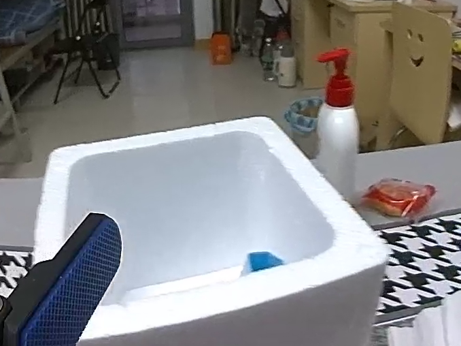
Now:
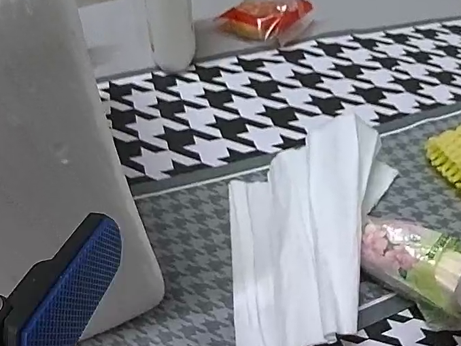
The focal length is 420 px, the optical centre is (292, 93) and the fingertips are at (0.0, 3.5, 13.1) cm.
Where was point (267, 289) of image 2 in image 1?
out of view
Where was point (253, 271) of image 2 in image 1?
out of view
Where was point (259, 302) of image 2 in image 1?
out of view
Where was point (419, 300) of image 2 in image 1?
out of view
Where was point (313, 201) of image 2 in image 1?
[449, 340]
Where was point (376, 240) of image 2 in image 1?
out of view
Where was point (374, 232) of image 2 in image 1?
out of view
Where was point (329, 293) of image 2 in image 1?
out of view
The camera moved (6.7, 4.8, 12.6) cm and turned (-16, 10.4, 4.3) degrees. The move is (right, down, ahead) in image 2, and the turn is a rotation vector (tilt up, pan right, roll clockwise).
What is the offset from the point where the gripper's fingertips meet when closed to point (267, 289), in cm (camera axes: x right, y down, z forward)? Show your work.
In image 1: out of view, so can't triangulate
Depth ≈ 17.9 cm
Right of the camera ≈ -1.1 cm
Down from the camera ≈ 9.0 cm
Offset = (right, down, depth) - fingertips = (-1.1, 9.0, 17.9) - (0.0, 3.5, 13.1) = (-1.1, 5.5, 4.8) cm
Between the fingers? no
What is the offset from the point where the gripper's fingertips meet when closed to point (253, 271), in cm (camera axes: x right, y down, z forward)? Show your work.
In image 1: out of view, so can't triangulate
Depth ≈ 19.0 cm
Right of the camera ≈ -1.9 cm
Down from the camera ≈ 8.6 cm
Offset = (right, down, depth) - fingertips = (-1.9, 8.6, 19.0) - (0.0, 3.5, 13.1) = (-1.9, 5.1, 5.9) cm
Between the fingers? no
